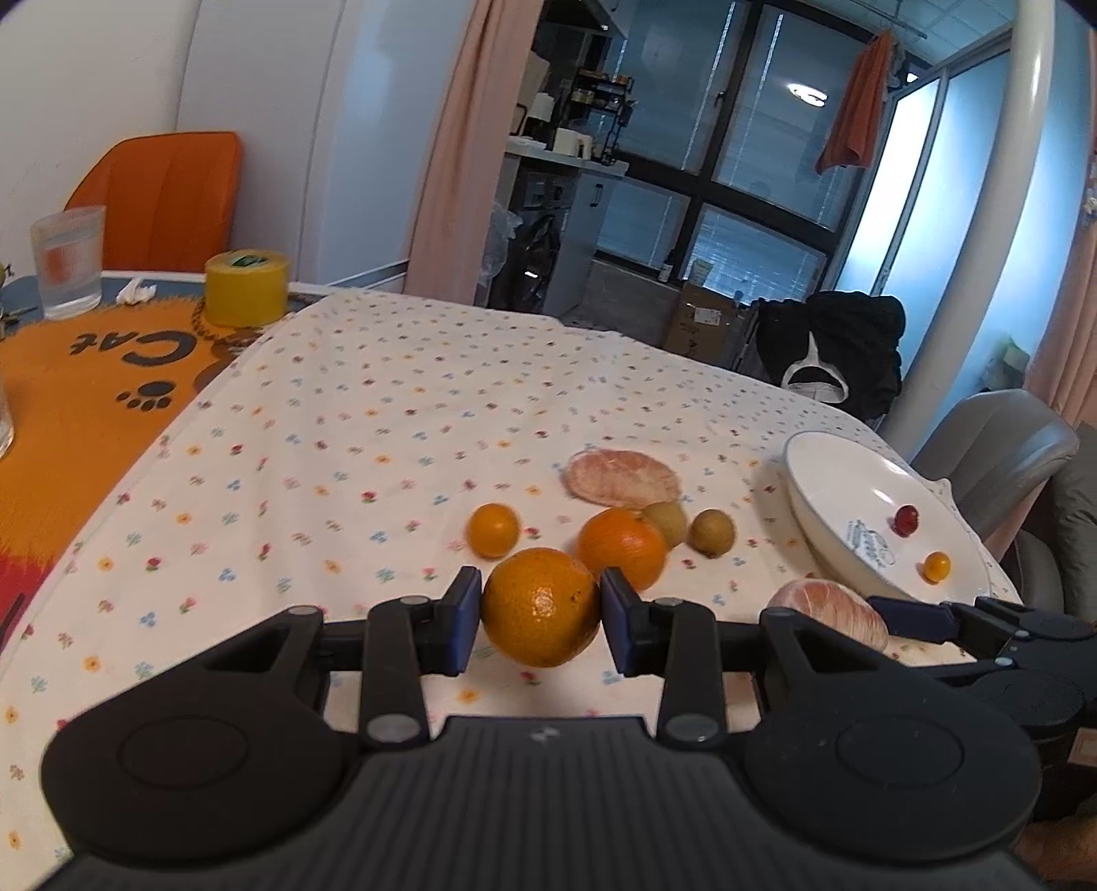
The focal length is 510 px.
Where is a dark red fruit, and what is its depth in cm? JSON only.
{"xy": [904, 524], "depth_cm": 34.4}
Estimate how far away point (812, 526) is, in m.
0.28
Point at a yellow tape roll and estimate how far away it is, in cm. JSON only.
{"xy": [245, 283], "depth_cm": 35.3}
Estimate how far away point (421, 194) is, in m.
1.03
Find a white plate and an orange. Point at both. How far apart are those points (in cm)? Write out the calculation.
White plate: pixel (847, 493), depth ≈ 37.1 cm
Orange: pixel (539, 604), depth ≈ 13.5 cm
Gap across the image ≈ 25.5 cm
Depth gap = 37.1 - 13.5 = 23.6 cm
Straight-line distance = sqrt(gap across the image^2 + depth gap^2) = sqrt(25.5^2 + 23.6^2) = 34.7 cm
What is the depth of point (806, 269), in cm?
241.0
